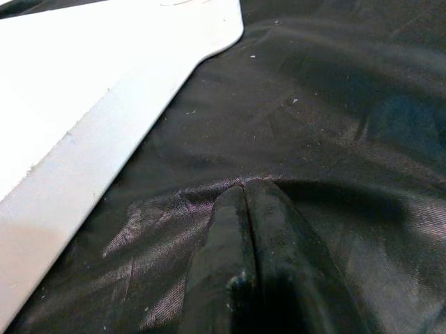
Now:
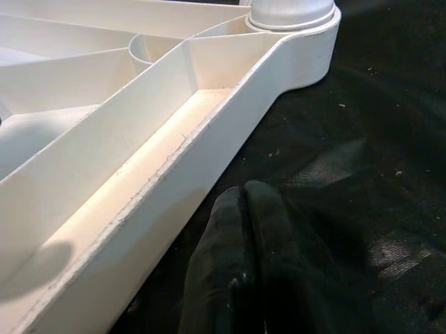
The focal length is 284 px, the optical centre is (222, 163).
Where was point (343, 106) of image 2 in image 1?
[254, 56]
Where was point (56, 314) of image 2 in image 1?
out of view
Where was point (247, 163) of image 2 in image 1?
[171, 117]
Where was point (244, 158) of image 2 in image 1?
[169, 114]
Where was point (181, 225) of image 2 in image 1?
[112, 172]
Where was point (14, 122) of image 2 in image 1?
out of view
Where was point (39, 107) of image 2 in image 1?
out of view
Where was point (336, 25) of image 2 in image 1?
out of view
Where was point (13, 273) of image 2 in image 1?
out of view
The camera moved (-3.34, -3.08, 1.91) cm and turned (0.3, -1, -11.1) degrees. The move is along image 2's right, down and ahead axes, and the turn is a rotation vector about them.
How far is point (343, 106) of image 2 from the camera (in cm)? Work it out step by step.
Match in image 1: (254, 56)
Lens distortion: small
Without the rotation = (254, 56) rotated by (-0.3, 1, 11.1) degrees = (279, 66)
Shift in x = 279 - 343 = -64 px
Pixels from centre = 279 - 222 = 57 px
Depth = (focal length * move right - pixels from centre * move ahead) / shift = (284 * (-3.34) - 57 * 1.91) / (-64) = (-948.56 - 108.87) / (-64) = -1057.43 / (-64) = 16.5 cm
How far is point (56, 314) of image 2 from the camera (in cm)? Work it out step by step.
Match in image 1: out of view, so can't triangulate
Depth by eye ≈ 7.2 cm
